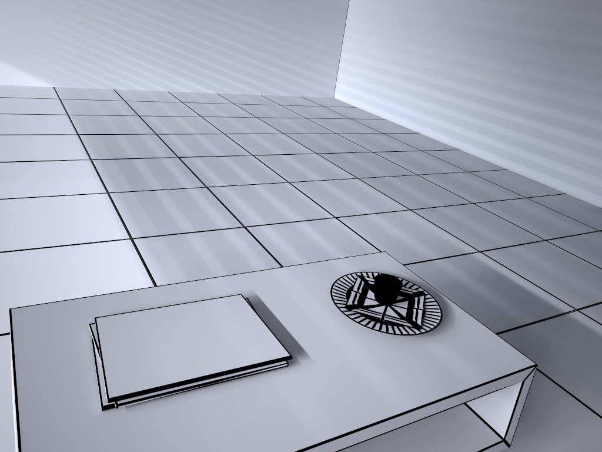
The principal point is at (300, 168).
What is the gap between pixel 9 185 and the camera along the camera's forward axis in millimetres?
2921

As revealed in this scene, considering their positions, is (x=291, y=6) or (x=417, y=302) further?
(x=291, y=6)

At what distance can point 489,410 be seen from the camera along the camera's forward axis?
1.46m

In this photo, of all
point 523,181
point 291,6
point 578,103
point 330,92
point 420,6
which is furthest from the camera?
point 330,92

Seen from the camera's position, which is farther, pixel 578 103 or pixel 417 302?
pixel 578 103

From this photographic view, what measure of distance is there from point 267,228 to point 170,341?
65.0 inches

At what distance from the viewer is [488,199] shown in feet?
12.7

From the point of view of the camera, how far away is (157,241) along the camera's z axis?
254 centimetres

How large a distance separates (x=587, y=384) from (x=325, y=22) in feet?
18.3

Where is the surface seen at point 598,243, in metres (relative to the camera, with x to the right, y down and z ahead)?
(1.93, 0.48, 3.35)

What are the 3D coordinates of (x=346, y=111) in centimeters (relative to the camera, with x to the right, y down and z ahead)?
(56, -70, 641)

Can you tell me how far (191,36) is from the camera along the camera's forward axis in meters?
5.96

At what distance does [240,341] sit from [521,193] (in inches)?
137

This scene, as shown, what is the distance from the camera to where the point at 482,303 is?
2408 mm

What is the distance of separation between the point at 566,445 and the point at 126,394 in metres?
1.40

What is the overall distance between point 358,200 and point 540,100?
7.01ft

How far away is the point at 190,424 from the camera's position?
102 cm

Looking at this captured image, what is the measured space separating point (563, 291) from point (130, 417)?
92.1 inches

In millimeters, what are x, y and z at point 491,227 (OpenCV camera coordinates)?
(1230, 382, 3351)

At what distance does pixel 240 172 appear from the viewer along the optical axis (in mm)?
3682

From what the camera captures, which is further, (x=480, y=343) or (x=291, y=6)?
(x=291, y=6)

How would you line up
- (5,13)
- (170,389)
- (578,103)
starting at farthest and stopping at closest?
(5,13) > (578,103) > (170,389)

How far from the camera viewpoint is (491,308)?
238 centimetres
